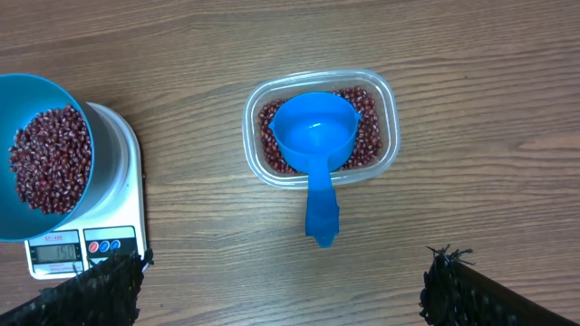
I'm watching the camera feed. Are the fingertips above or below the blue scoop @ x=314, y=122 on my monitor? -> The fingertips appear below the blue scoop @ x=314, y=122 in the shot.
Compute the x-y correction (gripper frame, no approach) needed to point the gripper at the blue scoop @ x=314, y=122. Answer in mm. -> You'd move 29 millimeters right and 27 millimeters down.
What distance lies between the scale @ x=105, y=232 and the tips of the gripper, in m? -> Around 0.359 meters, I'd say.
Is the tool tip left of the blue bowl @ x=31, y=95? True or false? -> False.
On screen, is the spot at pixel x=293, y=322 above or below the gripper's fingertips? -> In the image, the spot at pixel x=293, y=322 is below the gripper's fingertips.
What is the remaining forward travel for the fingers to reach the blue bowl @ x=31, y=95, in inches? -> 10.0 inches along the approach axis.
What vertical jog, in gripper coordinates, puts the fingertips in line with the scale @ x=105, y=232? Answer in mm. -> Move the gripper 162 millimeters down.
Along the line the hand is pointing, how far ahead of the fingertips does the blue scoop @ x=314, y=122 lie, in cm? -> About 24.9 centimeters along the axis.
